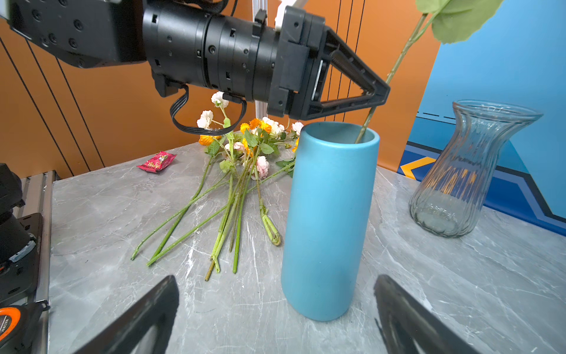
The camera sees the candy wrapper at pixel <156, 161> at a depth of 557 millimeters.
Looking through the camera, the spot at pixel <334, 181> is about 166 millimeters away.
Measured in 3D, the distance from the candy wrapper at pixel <156, 161> to the spot at pixel <334, 181> is 548 millimeters.
The distance from the spot at pixel <102, 237> to the spot at pixel <288, 330> is 352 millimeters.
The distance from the camera to the spot at pixel <434, 151> comes out to 522 millimeters.
The spot at pixel <102, 237> has a depth from the camera of 356 millimeters.
